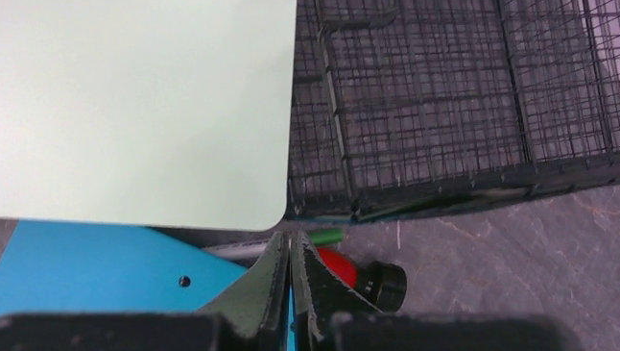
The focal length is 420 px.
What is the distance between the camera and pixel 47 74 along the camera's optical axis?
16.5cm

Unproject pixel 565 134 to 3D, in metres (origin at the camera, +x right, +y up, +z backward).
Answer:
(0.270, 0.043, -0.448)

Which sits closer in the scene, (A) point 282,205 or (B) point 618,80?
(A) point 282,205

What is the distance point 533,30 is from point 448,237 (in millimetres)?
243

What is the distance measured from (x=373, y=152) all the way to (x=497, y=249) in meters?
0.16

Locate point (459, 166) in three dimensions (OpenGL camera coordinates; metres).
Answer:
(0.143, 0.008, -0.403)

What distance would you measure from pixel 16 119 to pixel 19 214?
3.8cm

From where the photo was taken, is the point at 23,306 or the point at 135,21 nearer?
the point at 135,21

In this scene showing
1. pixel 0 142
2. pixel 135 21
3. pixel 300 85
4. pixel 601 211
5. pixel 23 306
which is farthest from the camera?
pixel 601 211

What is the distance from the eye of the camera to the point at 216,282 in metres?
0.28

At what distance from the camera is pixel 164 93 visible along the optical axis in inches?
6.96

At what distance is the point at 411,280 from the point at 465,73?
0.21 meters

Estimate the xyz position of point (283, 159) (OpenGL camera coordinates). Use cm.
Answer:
(-1.2, 0.7, -19.0)

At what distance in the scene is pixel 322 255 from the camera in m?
0.32

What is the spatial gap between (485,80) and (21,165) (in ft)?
1.31

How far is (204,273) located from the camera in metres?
0.28

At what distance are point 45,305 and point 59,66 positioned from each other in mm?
167

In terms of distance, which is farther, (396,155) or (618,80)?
(618,80)

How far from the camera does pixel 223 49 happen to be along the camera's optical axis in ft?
0.61

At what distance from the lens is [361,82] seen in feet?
1.24

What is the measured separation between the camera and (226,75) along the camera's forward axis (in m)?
0.19

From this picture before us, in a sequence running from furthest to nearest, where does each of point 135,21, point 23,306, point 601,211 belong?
point 601,211 > point 23,306 > point 135,21

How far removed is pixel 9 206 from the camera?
15.5 centimetres
